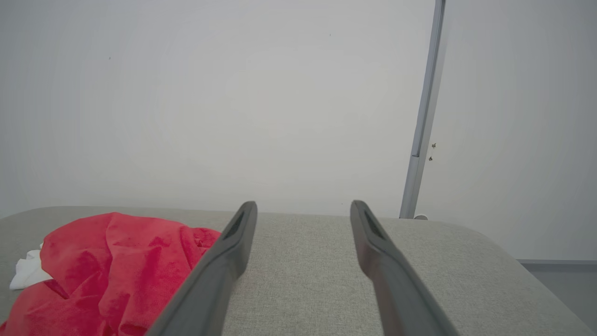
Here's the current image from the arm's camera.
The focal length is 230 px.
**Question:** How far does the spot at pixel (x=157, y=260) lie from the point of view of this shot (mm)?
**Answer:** 242 mm

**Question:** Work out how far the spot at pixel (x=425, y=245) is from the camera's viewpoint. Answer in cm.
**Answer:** 39.8 cm

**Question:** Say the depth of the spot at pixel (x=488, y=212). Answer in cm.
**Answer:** 68.0 cm

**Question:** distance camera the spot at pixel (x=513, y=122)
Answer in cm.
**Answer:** 59.8 cm

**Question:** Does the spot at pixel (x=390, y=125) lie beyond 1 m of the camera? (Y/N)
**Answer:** N

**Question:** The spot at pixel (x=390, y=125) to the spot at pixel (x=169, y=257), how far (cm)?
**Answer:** 54.2 cm

